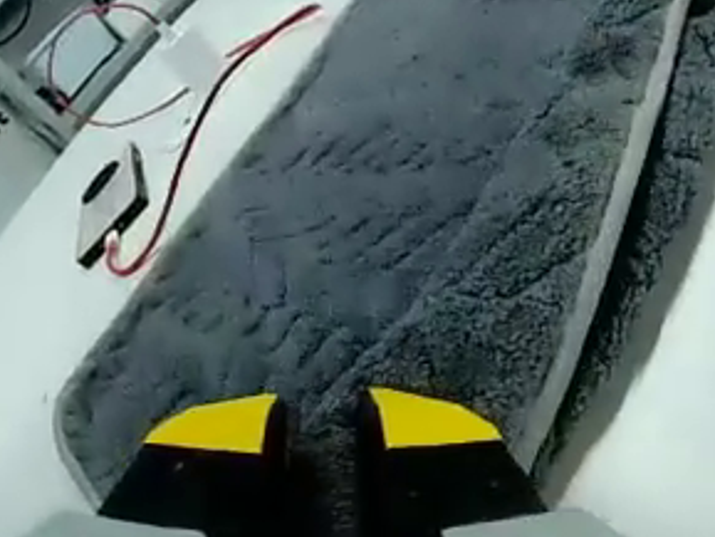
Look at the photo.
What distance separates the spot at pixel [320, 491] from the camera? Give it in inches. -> 5.1
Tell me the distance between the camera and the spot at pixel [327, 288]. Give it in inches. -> 7.4
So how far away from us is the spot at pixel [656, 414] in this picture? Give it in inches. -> 4.0
